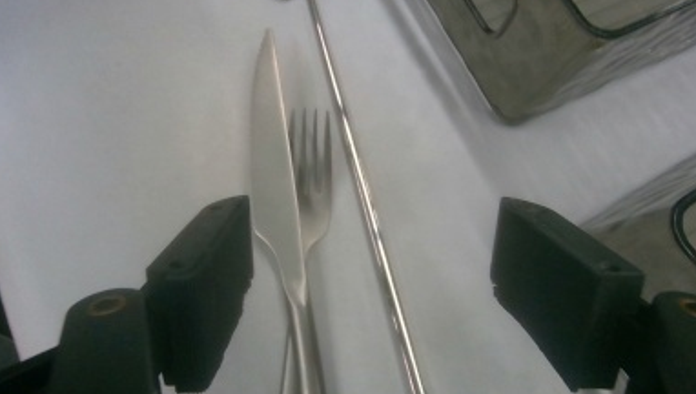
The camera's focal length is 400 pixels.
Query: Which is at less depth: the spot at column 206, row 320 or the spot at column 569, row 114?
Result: spot at column 206, row 320
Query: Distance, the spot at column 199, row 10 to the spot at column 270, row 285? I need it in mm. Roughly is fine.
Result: 158
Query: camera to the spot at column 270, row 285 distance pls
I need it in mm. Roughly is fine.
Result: 186
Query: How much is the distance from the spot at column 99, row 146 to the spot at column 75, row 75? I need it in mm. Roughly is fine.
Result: 44
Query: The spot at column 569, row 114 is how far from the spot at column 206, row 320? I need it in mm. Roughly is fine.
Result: 212
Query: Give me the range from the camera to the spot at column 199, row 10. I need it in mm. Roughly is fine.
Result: 219
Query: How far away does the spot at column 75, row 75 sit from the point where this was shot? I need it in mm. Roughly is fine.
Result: 206
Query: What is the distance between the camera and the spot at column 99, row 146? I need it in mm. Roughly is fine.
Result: 198
